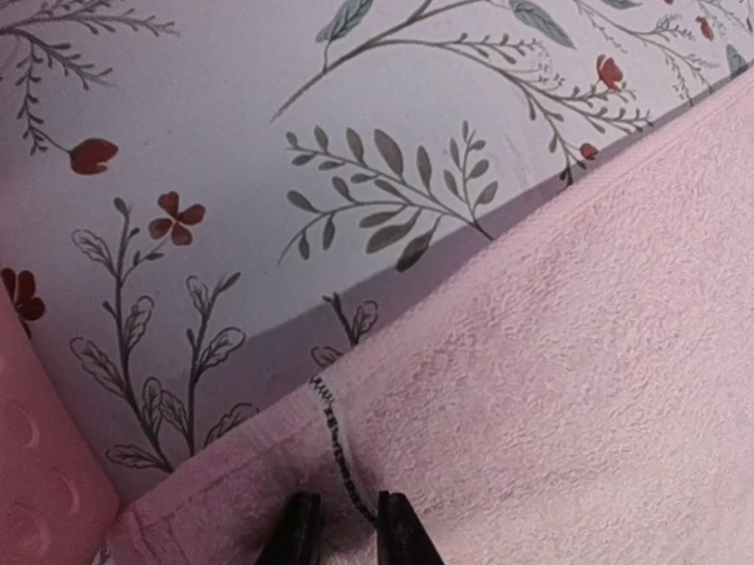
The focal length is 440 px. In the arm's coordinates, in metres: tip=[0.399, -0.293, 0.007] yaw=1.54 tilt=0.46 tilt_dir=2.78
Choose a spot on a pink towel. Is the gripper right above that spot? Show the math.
Pink towel: at (562, 409)
Going straight down, the gripper lands at: (349, 510)
Gap right in the picture ≈ 0.056 m
Gap up in the picture ≈ 0.021 m
Picture right, in the arm's axes = (cos(yaw), sin(yaw)) = (cos(1.54), sin(1.54)) = (0.031, 1.000)
Picture up, in the arm's axes = (-sin(yaw), cos(yaw)) = (-1.000, 0.031)
Move = gap right * picture right + gap up * picture up = 0.056 * (0.031, 1.000) + 0.021 * (-1.000, 0.031) = (-0.019, 0.057) m
New position = tip + move = (0.399, -0.293) + (-0.019, 0.057) = (0.380, -0.236) m
Length of the move = sqrt((-0.019)^2 + 0.057^2) = 0.060 m
Lined up (within 0.02 m)? 0.060 >= 0.02, so no
